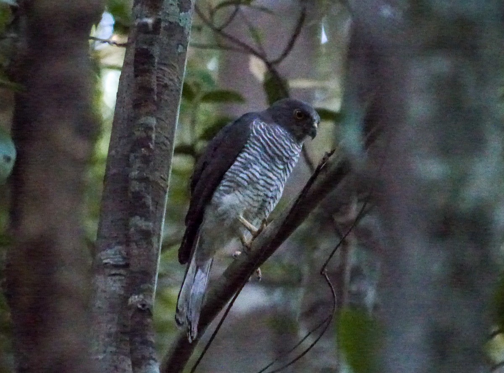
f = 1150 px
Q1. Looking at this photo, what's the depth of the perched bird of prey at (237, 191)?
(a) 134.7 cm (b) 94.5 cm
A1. a

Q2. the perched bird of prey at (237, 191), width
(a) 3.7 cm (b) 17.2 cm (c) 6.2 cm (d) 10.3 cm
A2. d

